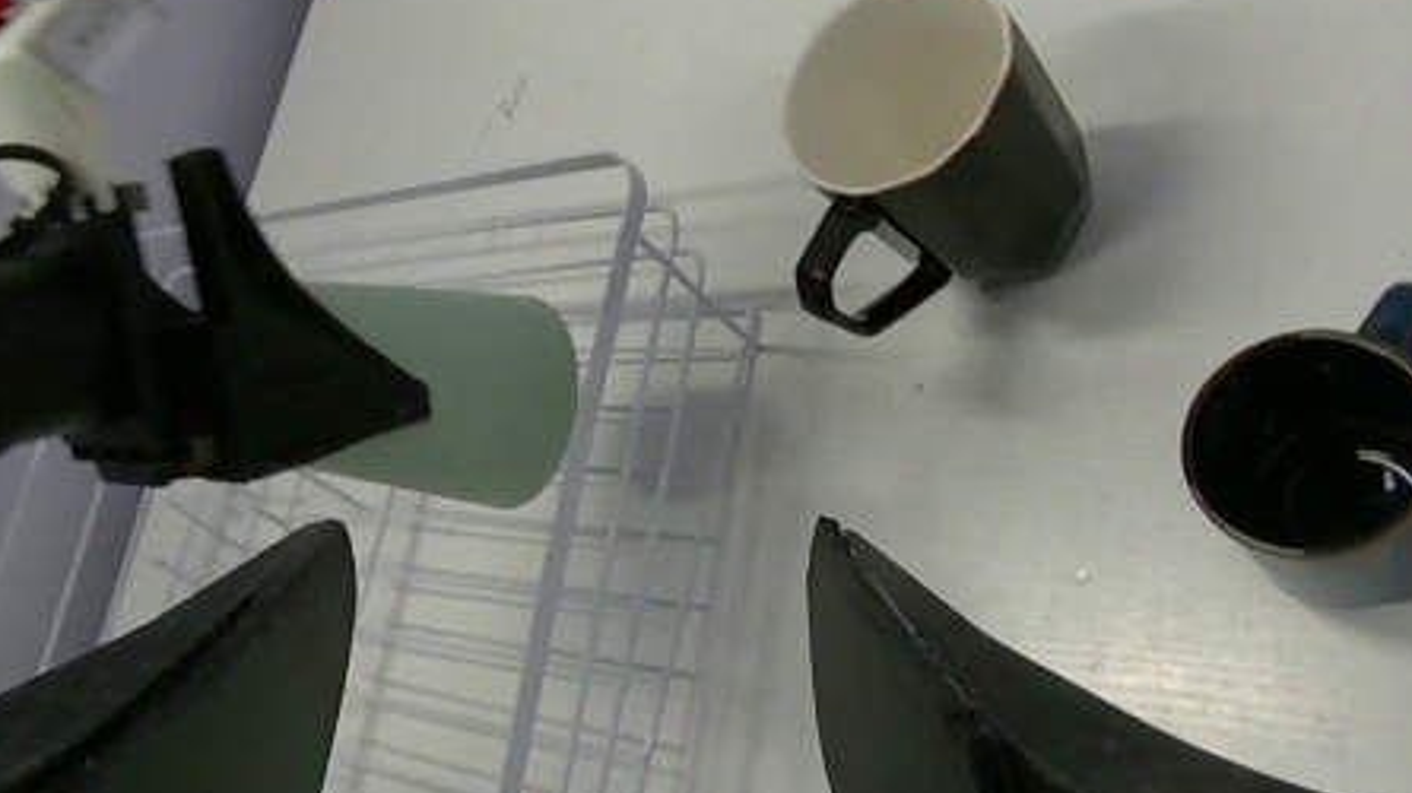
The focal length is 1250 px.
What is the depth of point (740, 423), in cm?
54.2
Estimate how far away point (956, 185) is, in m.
0.400
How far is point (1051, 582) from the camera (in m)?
0.435
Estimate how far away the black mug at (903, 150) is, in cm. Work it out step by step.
True span ≈ 8.8 cm
Edge pixels: (814, 182), (1059, 95)
Apparent span = √((1059 - 814)² + (182 - 95)²) = 260 px
Distance from the camera = focal length · true span / apparent span = 1250 · 8.8 / 260 = 42.3 cm
